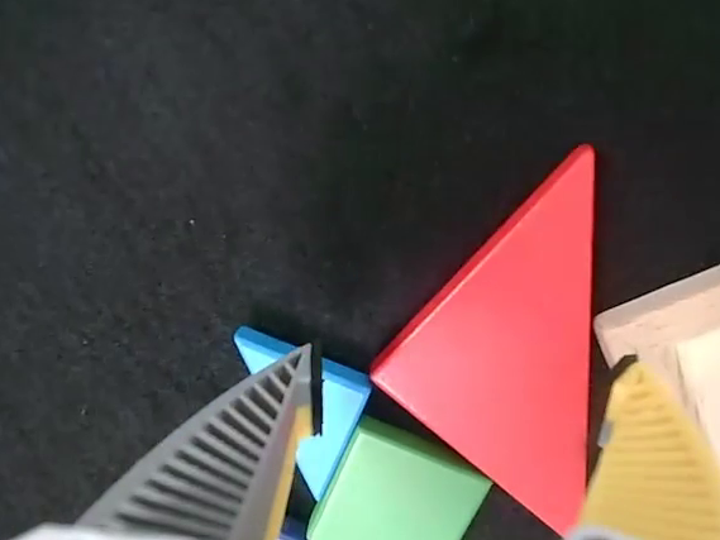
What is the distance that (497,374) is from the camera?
130 millimetres

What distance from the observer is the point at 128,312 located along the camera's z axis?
139 millimetres

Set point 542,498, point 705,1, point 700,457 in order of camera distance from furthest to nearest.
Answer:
point 542,498 → point 705,1 → point 700,457

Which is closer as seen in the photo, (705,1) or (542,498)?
(705,1)

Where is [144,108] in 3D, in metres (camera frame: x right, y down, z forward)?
(-0.047, -0.035, 0.125)

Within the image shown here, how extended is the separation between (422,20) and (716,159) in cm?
6.8

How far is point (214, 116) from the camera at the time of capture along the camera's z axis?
4.91 inches

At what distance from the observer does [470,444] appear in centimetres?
13.4

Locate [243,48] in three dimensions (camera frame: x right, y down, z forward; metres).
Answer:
(-0.024, -0.046, 0.120)

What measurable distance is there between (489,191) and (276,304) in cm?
5.5

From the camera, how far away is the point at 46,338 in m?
0.14

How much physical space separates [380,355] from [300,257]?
3.0 cm

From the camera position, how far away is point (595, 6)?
0.12 m

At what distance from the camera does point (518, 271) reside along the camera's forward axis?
0.12 m

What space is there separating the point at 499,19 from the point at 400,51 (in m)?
0.02

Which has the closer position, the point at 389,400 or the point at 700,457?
the point at 700,457

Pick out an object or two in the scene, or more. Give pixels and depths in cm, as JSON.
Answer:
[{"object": "green square", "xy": [399, 503], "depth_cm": 14.0}, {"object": "red triangle", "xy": [514, 344], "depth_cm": 12.8}]

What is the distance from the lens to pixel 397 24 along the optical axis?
0.12m
